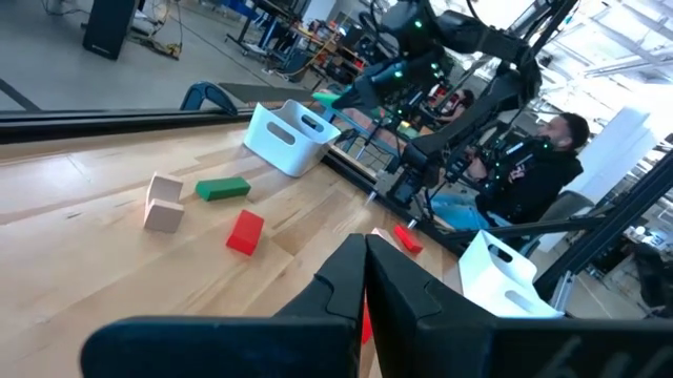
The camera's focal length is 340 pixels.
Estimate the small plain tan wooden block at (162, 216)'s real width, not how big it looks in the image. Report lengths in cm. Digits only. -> 3.1
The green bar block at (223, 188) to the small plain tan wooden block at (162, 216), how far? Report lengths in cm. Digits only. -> 11.5
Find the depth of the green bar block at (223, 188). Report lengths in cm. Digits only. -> 44.0
